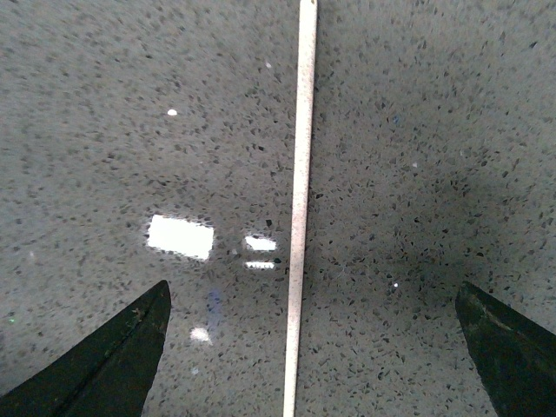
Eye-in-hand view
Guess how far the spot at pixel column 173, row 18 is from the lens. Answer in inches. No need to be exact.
6 inches
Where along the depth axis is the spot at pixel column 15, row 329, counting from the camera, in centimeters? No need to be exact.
17 centimeters
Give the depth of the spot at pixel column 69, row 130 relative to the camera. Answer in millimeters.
156 millimeters
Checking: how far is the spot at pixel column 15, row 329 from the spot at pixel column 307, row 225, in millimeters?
152 millimeters
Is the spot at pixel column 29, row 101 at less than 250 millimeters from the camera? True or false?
true
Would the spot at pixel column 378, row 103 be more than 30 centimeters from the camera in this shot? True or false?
false
